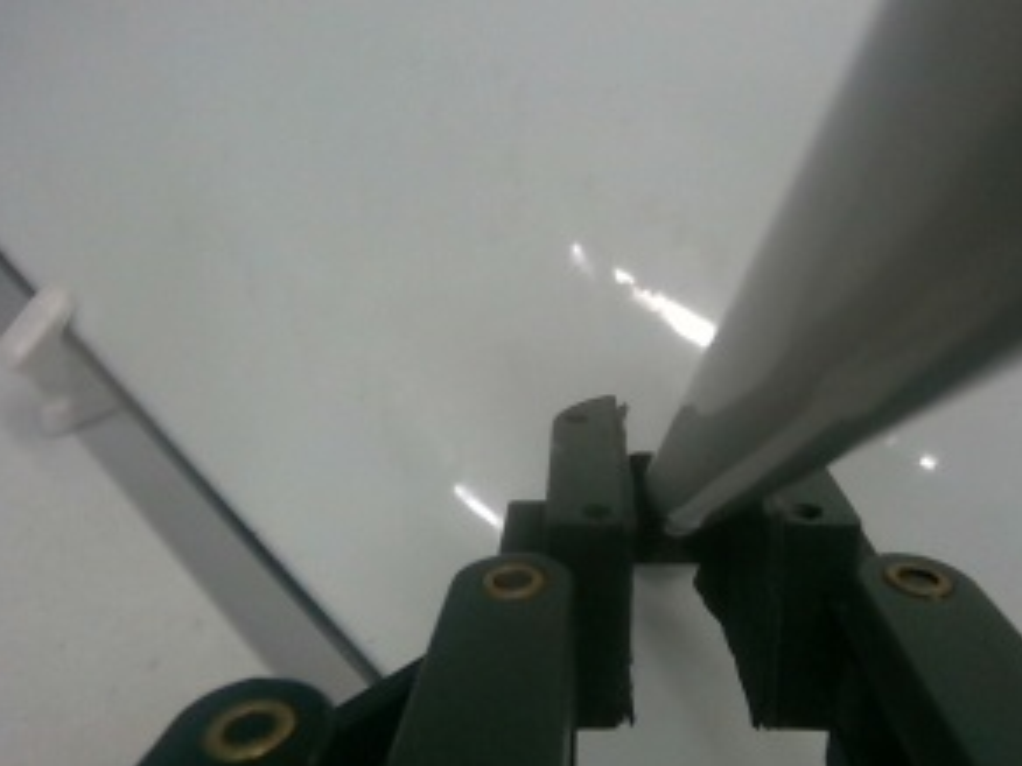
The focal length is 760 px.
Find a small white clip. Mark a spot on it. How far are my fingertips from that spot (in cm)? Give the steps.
Where the fingertips would meet: pixel (660, 463), depth: about 11.2 cm
Small white clip: pixel (36, 355), depth: about 18.3 cm
Ahead = object depth - fingertip depth = 18.3 - 11.2 = 7.1 cm
Right of the fingertips: about -14.6 cm
Down from the fingertips: about -2.2 cm
Total distance = sqrt(ahead^2 + right^2 + down^2) = sqrt(7.1^2 + (-14.6)^2 + (-2.2)^2) = 16.4 cm
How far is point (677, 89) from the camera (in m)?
0.142
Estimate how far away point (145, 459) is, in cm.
19.9
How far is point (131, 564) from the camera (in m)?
0.179
